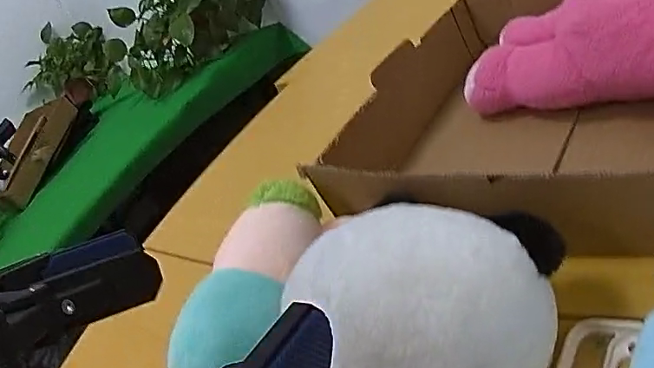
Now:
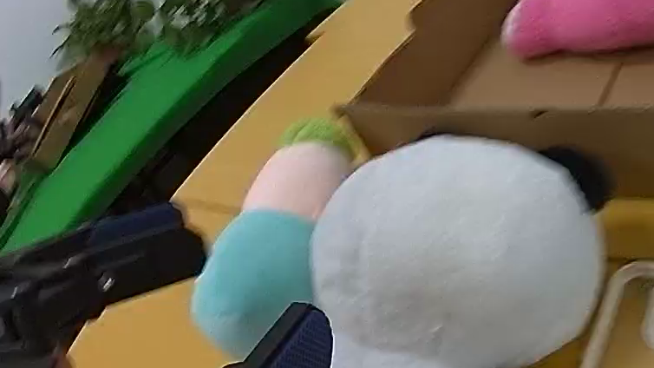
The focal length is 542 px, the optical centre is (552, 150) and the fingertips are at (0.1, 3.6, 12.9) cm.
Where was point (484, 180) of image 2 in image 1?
[443, 246]
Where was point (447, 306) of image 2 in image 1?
[409, 367]
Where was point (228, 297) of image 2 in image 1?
[201, 354]
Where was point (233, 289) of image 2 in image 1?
[206, 347]
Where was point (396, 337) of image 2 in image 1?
out of view
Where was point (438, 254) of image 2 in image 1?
[400, 318]
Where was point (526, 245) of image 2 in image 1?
[483, 309]
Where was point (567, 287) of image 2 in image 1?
[523, 349]
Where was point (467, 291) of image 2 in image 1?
[427, 353]
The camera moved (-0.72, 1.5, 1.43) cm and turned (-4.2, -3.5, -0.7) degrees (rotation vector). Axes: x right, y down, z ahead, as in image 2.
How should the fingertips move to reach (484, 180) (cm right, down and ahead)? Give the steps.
In image 1: (443, 246)
Lens distortion: too large to triangulate
Depth by eye ~ 24.5 cm
Right of the camera = (x - centre x) * depth / focal length = (484 - 552) * 24.5 / 542 = -3.1 cm
Down from the camera = (y - centre y) * depth / focal length = (180 - 150) * 24.5 / 542 = 1.4 cm
From the fingertips = (right, down, depth) - fingertips = (-3.1, 1.4, 24.5) - (0.1, 3.6, 12.9) = (-3.2, -2.2, 11.6) cm
Would the fingertips close on that exact spot? no
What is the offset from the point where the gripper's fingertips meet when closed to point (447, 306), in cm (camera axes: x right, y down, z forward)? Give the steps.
In image 1: (409, 367)
Lens distortion: too large to triangulate
Depth by eye ~ 22.4 cm
Right of the camera ~ -4.6 cm
Down from the camera ~ 6.7 cm
From the fingertips = (right, down, depth) - fingertips = (-4.6, 6.7, 22.4) - (0.1, 3.6, 12.9) = (-4.7, 3.1, 9.5) cm
Would the fingertips close on that exact spot? no
